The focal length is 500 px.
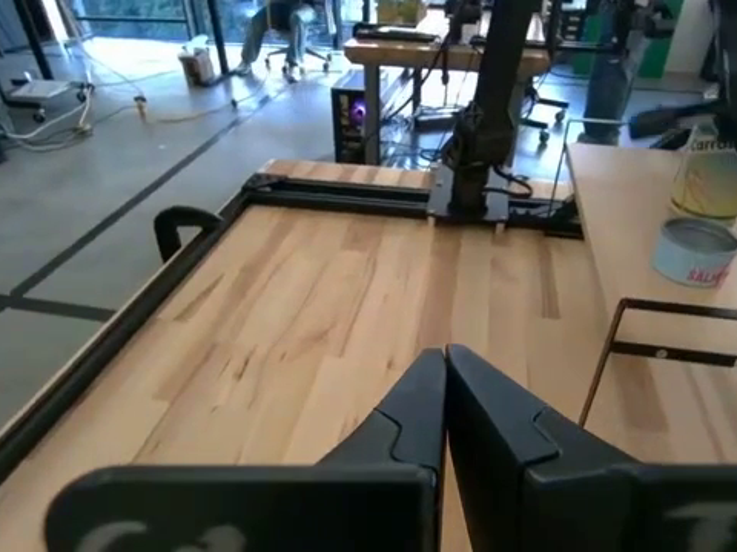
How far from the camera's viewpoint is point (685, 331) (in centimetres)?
35.1

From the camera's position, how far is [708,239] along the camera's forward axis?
0.394 meters

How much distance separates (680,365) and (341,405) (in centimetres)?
37.3

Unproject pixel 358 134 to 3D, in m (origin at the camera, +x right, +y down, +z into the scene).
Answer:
(-0.050, -0.768, 2.710)

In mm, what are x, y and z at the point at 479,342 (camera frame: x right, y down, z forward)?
(129, 77, 566)

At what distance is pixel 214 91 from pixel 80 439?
14.299ft

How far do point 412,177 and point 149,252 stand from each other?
1747mm

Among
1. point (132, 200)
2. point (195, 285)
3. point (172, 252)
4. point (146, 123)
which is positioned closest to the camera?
point (195, 285)

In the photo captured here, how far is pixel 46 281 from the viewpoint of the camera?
213.6 centimetres

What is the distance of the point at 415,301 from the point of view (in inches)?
24.80

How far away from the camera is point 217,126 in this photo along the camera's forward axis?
3.628 m

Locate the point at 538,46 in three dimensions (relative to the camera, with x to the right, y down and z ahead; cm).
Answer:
(65.5, -88.4, 188.2)

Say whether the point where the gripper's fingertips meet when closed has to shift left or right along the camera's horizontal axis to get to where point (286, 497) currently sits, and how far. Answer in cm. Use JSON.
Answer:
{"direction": "left", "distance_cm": 2.2}

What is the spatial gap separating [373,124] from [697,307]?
199.1cm

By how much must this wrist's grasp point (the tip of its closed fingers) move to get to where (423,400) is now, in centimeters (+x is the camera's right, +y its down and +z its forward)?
(-0.8, -0.1, -3.1)

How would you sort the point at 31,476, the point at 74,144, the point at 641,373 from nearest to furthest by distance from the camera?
1. the point at 31,476
2. the point at 641,373
3. the point at 74,144

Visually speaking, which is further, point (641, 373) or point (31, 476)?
point (641, 373)

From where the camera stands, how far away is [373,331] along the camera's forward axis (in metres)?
0.585

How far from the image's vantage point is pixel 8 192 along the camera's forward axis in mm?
2830

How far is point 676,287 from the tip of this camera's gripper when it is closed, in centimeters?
37.7

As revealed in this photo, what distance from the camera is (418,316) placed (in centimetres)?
60.7

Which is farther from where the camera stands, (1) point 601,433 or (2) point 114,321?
(2) point 114,321

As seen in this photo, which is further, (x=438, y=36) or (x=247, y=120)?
(x=247, y=120)

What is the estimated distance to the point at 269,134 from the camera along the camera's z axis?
3.474 m

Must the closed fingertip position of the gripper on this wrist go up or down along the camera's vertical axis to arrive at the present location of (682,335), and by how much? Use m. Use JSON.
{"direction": "down", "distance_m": 0.023}

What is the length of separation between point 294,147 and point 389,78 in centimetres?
114.0

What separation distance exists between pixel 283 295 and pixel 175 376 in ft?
0.551
